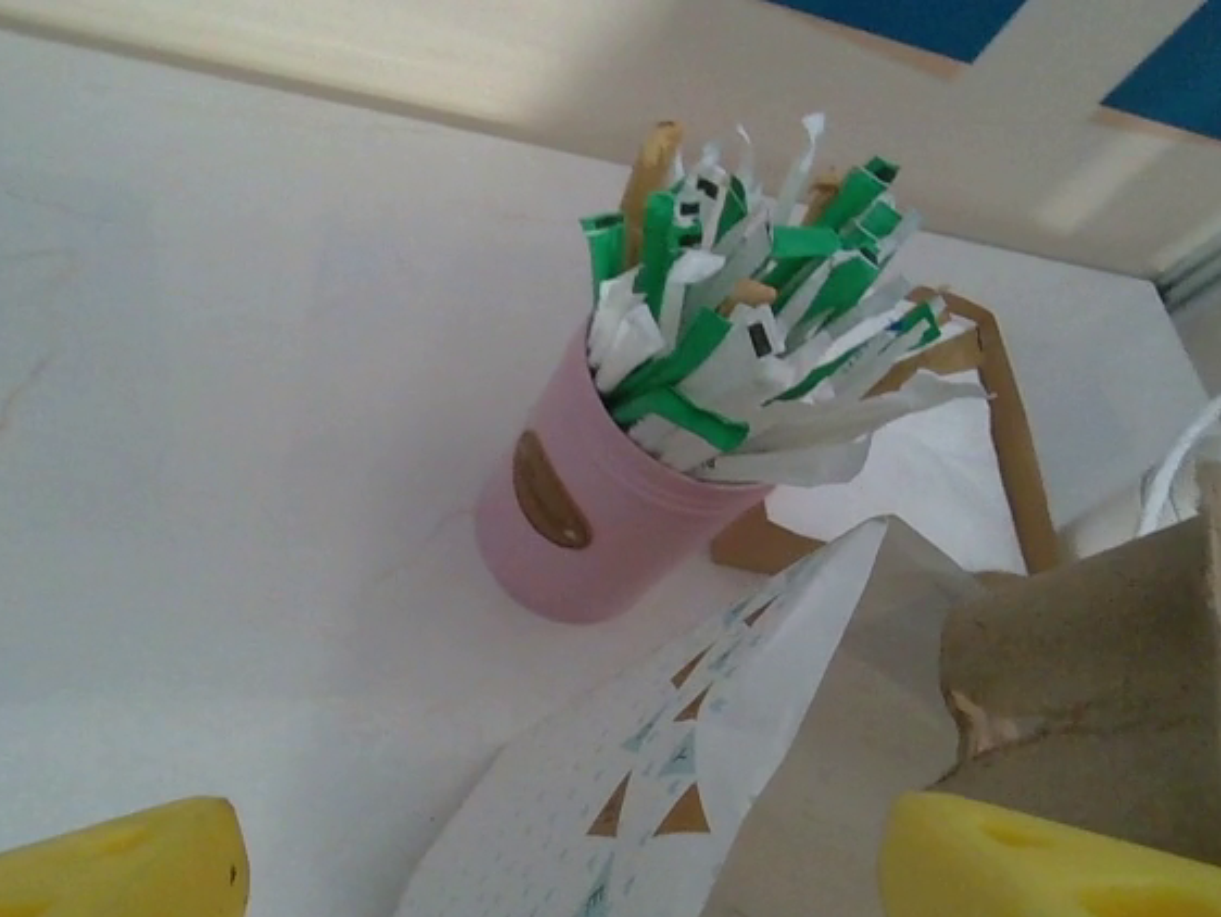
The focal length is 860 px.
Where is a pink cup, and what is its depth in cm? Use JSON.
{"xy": [583, 520], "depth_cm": 36.0}
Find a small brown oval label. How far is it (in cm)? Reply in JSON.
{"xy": [544, 500], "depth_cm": 37.1}
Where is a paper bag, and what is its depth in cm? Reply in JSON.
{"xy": [657, 870], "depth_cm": 14.8}
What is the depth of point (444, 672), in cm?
41.2
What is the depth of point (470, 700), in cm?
41.0
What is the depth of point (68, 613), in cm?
36.7
